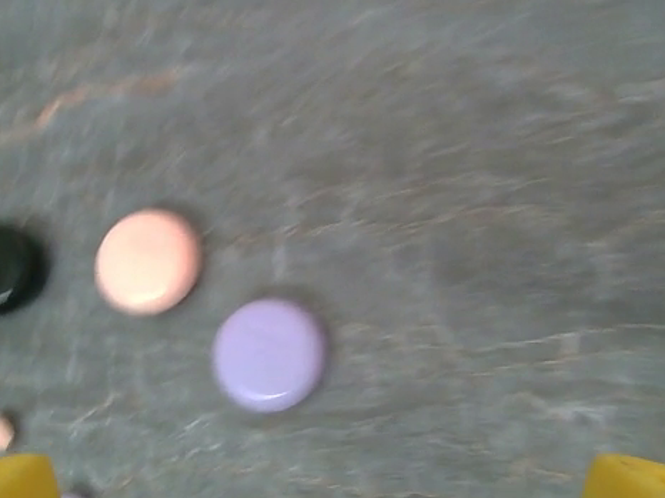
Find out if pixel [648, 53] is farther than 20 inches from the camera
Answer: No.
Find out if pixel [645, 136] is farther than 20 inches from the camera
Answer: No.
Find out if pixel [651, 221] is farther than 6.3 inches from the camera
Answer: Yes.
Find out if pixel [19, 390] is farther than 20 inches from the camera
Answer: No.
